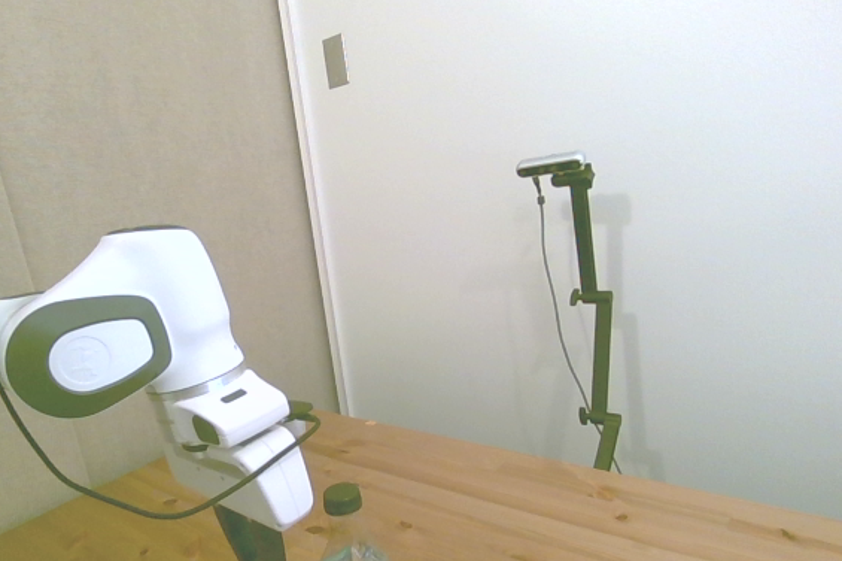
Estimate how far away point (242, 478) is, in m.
0.485
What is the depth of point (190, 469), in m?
0.564
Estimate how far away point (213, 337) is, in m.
0.484
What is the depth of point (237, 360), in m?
0.502
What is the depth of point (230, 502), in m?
0.520
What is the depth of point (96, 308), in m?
0.417
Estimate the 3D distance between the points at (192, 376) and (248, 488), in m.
0.102
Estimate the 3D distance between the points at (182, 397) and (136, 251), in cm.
12.1
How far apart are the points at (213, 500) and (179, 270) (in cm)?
23.5
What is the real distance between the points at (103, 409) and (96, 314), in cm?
7.2
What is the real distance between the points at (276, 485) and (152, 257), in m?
0.201
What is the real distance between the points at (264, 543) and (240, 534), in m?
0.063
